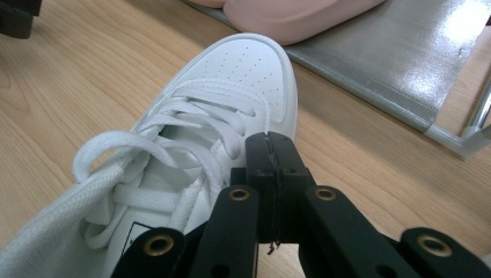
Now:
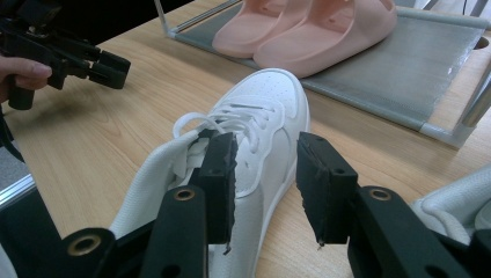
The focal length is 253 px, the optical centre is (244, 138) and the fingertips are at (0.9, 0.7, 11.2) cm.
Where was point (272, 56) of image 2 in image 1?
[250, 10]
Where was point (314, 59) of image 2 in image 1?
[304, 21]
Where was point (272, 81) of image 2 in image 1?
[251, 56]
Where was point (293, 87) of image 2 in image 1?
[281, 68]
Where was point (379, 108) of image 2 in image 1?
[379, 97]
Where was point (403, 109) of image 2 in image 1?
[407, 101]
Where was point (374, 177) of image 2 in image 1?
[369, 194]
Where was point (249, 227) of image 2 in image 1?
out of view
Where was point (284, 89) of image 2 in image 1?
[268, 72]
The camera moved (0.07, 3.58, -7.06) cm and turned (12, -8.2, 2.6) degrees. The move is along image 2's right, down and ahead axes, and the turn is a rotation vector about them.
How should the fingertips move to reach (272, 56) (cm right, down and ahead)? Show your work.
In image 1: (250, 10)
Lens distortion: small
Corrected for the turn = (250, 10) rotated by (-12, 8.2, -2.6) degrees = (281, 69)
Parallax in y = 69 - 56 = 13 px
Pixels from centre = 69 - 138 = -69 px
Depth = (focal length * move down - pixels from centre * move ahead) / parallax = (253 * 3.58 - (-69) * (-7.06)) / 13 = (905.74 - 487.14) / 13 = 418.6 / 13 = 32.2 cm
Right of the camera = (x - centre x) * depth / focal length = (272 - 244) * 32.2 / 253 = 3.6 cm
Down from the camera = (y - centre y) * depth / focal length = (56 - 138) * 32.2 / 253 = -10.4 cm
Offset = (right, down, depth) - fingertips = (3.6, -10.4, 32.2) - (0.9, 0.7, 11.2) = (2.7, -11.1, 21.0) cm
Between the fingers? no
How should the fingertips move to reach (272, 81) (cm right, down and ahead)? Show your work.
In image 1: (251, 56)
Lens distortion: small
Corrected for the turn = (251, 56) rotated by (-12, 8.2, -2.6) degrees = (284, 110)
Parallax in y = 110 - 81 = 29 px
Pixels from centre = 110 - 138 = -28 px
Depth = (focal length * move down - pixels from centre * move ahead) / parallax = (253 * 3.58 - (-28) * (-7.06)) / 29 = (905.74 - 197.68) / 29 = 708.06 / 29 = 24.4 cm
Right of the camera = (x - centre x) * depth / focal length = (272 - 244) * 24.4 / 253 = 2.7 cm
Down from the camera = (y - centre y) * depth / focal length = (81 - 138) * 24.4 / 253 = -5.5 cm
Offset = (right, down, depth) - fingertips = (2.7, -5.5, 24.4) - (0.9, 0.7, 11.2) = (1.8, -6.2, 13.2) cm
Between the fingers? no
